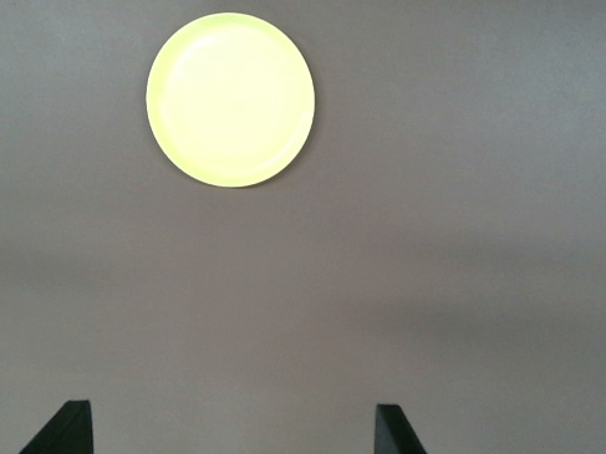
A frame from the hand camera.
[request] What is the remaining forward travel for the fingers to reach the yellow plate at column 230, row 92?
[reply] About 39.9 cm along the axis.
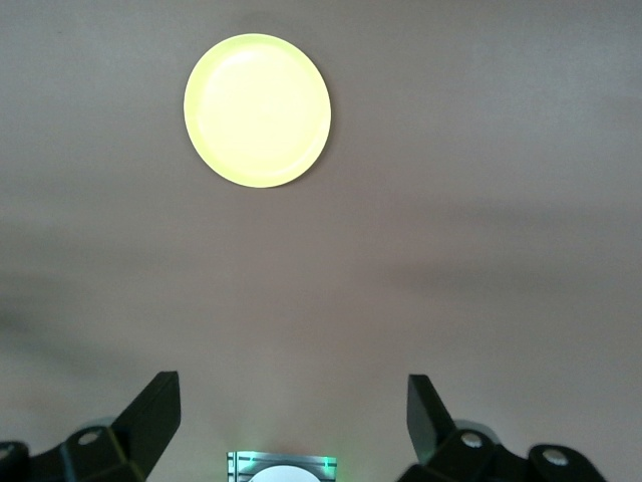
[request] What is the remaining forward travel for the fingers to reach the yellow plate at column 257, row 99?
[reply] About 35.9 cm along the axis.
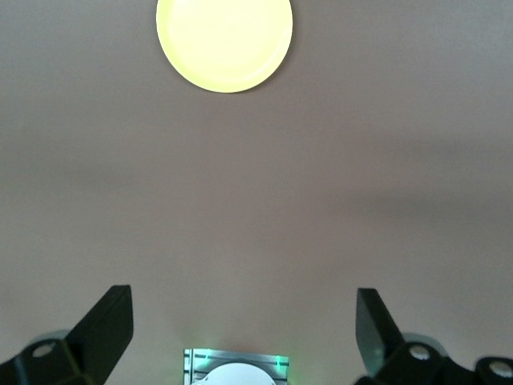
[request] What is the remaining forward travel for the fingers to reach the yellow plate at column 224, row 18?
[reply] About 39.1 cm along the axis.
